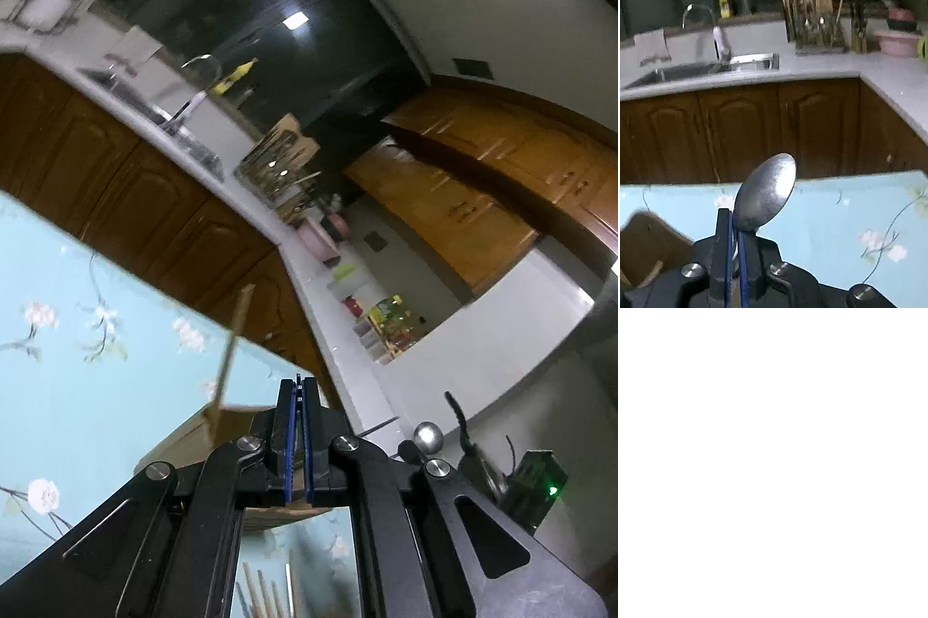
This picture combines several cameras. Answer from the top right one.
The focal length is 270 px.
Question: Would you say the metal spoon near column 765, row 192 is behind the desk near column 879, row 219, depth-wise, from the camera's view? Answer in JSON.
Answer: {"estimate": false}

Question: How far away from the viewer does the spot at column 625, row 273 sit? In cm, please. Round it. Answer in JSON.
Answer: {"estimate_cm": 22}

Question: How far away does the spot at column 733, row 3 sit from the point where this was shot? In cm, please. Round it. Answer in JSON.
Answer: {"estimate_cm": 149}

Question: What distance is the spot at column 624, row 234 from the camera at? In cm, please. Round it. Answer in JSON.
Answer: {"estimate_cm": 20}

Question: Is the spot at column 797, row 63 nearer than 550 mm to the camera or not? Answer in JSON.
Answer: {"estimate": false}

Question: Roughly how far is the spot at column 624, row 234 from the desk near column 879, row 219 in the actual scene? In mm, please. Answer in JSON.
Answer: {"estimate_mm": 367}

